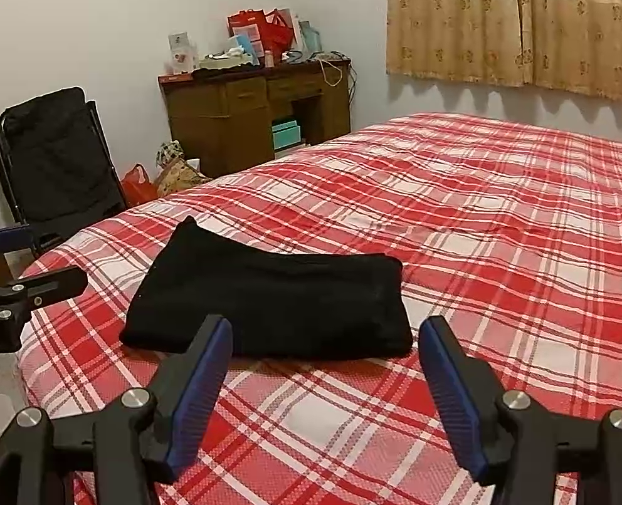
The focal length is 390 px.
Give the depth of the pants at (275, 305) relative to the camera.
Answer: That's 36.8 cm.
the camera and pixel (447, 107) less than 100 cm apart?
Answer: No
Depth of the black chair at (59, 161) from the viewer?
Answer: Maybe 160.5 cm.
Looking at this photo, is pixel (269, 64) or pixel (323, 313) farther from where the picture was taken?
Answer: Pixel (269, 64), it's more distant.
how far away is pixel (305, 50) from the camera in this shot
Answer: Depth: 246.0 cm.
